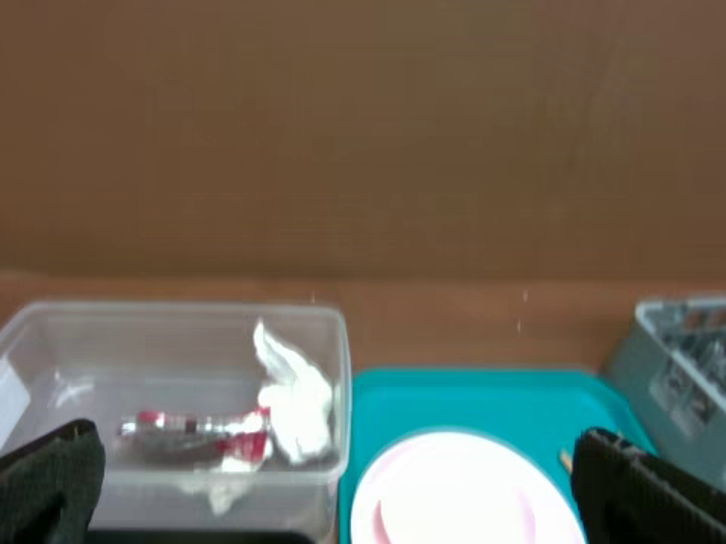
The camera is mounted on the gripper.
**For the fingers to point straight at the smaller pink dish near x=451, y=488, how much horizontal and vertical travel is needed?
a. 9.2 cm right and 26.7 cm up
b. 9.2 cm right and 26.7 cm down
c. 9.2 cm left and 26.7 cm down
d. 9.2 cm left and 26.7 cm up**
b

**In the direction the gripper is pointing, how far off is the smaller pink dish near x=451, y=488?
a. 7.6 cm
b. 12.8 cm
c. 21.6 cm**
c

